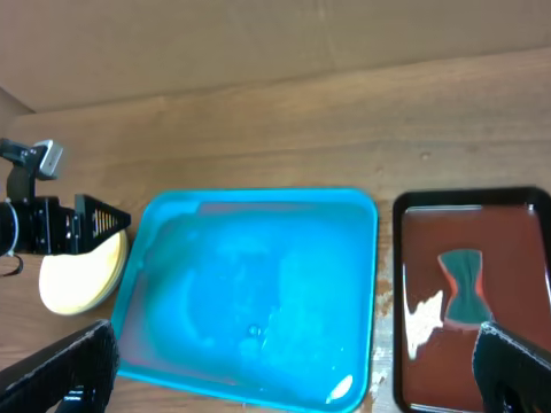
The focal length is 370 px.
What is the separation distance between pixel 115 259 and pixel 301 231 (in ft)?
1.086

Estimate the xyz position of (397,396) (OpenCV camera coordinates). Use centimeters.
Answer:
(14.3, 22.1, 42.4)

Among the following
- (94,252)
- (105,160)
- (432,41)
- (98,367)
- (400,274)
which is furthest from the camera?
(105,160)

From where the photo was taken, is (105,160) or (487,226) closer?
(487,226)

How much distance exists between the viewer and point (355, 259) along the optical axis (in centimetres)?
51.7

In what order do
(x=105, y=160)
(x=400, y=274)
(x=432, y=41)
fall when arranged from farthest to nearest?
(x=105, y=160), (x=432, y=41), (x=400, y=274)

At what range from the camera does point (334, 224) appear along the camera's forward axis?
55.1cm

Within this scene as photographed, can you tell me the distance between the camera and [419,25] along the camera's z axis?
1.839 feet

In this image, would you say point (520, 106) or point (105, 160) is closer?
point (520, 106)

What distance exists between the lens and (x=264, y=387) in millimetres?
490

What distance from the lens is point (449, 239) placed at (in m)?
0.479

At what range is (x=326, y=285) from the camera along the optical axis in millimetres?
516

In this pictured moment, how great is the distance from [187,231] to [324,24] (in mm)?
410

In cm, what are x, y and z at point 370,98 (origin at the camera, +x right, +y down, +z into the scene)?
(16.3, -18.6, 62.8)

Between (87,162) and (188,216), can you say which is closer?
(188,216)

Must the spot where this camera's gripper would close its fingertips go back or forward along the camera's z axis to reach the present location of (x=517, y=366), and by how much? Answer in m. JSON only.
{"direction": "back", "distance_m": 0.020}

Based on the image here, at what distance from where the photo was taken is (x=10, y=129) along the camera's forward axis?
3.257 feet

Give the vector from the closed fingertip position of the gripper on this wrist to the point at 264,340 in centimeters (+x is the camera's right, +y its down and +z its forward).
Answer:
(-1.9, 15.1, 42.2)

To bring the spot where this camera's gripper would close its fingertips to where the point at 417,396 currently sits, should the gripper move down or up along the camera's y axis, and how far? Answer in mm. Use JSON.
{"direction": "down", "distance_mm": 184}

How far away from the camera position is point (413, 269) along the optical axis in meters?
0.480

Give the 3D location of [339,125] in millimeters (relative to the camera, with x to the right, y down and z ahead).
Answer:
(109, -137, 628)

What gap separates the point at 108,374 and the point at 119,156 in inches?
30.65

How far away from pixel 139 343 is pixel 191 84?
1.677 feet

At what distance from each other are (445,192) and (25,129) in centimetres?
102.0

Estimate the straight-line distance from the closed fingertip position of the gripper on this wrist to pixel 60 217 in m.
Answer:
0.410

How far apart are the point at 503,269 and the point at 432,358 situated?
140mm

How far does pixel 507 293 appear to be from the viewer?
428mm
